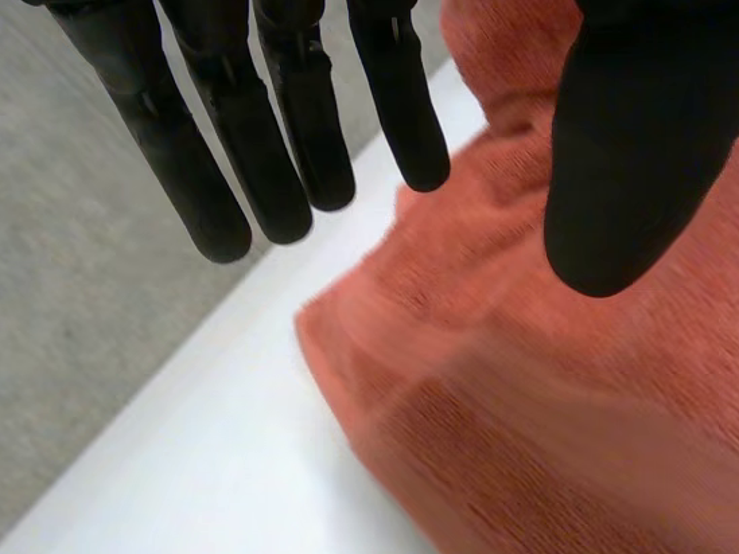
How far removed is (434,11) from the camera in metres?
0.789

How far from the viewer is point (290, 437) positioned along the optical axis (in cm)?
30.1

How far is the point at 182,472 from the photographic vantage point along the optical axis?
361 millimetres

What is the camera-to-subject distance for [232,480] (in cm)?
30.8

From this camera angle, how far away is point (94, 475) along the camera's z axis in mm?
491

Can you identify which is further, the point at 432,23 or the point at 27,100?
the point at 432,23

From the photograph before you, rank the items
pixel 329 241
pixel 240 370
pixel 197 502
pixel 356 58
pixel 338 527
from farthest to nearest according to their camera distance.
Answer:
pixel 356 58 > pixel 329 241 > pixel 240 370 > pixel 197 502 > pixel 338 527

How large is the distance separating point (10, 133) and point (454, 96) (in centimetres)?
47.5

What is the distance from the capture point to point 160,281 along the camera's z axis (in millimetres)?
616

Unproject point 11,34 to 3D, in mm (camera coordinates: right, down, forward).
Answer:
(-366, -249, 536)

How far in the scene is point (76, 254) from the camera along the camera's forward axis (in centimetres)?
57.3

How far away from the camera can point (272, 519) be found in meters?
0.256

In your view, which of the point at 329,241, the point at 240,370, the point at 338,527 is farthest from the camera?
the point at 329,241

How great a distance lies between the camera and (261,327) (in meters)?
0.469

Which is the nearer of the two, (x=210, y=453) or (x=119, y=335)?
(x=210, y=453)

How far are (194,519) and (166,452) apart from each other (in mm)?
117

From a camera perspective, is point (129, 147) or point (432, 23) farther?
point (432, 23)

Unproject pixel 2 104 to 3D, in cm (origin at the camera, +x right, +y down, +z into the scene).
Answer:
(-37.4, -17.6, 53.5)

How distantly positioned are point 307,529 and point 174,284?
45.1 cm

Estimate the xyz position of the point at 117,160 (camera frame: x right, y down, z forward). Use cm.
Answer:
(-28.1, -13.0, 58.9)

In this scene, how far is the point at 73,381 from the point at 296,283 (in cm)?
28.9

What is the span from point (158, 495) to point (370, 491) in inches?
8.06

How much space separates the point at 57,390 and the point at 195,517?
353 mm
